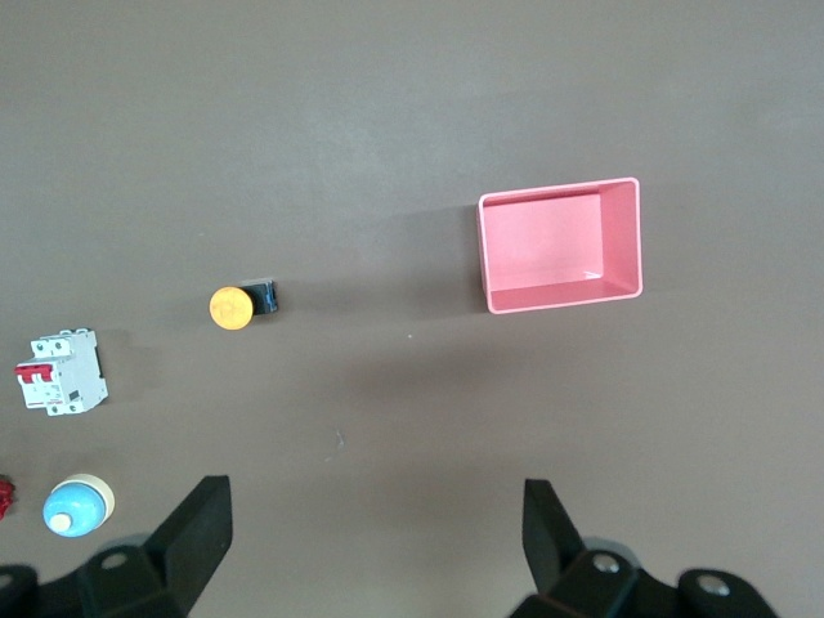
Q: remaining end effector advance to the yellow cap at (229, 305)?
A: 28.8 centimeters
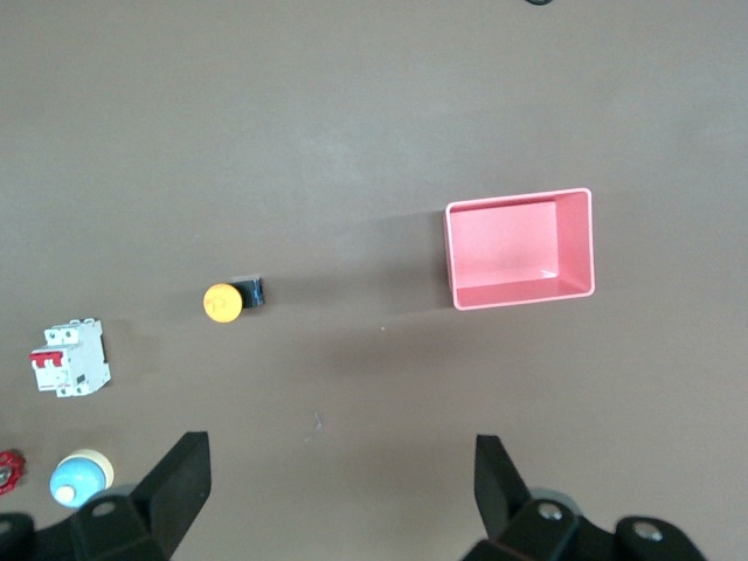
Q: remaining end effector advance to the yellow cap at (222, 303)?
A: 29.0 centimeters
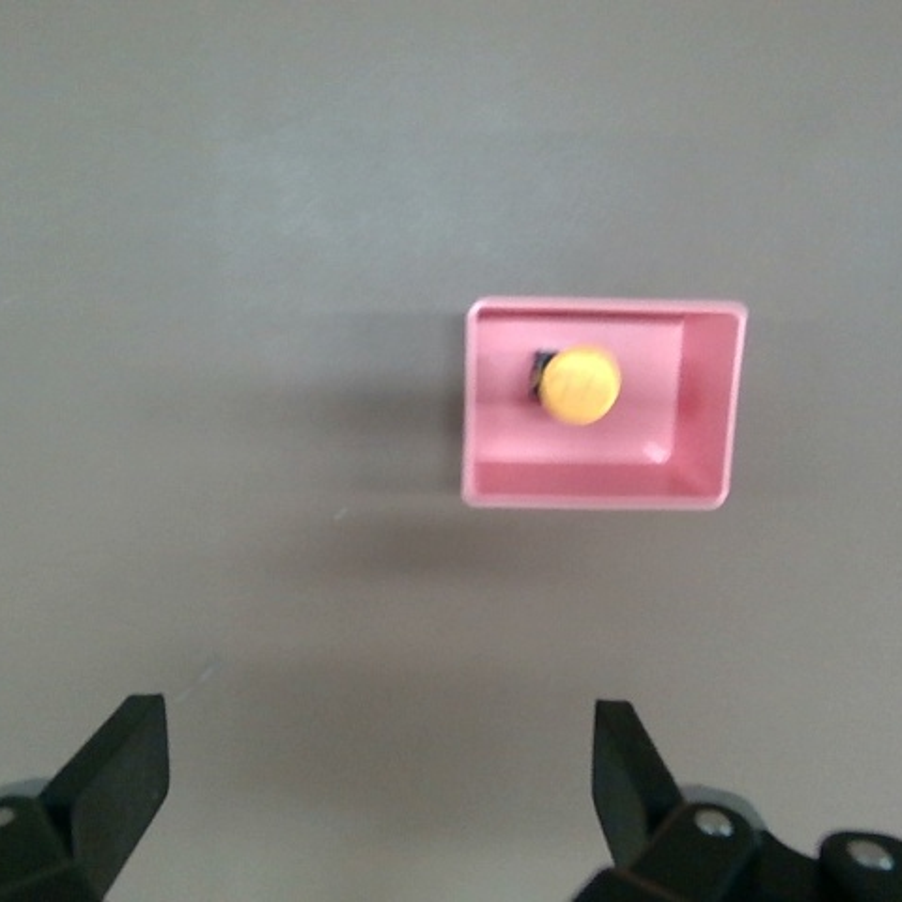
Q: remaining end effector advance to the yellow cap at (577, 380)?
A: 21.3 centimeters
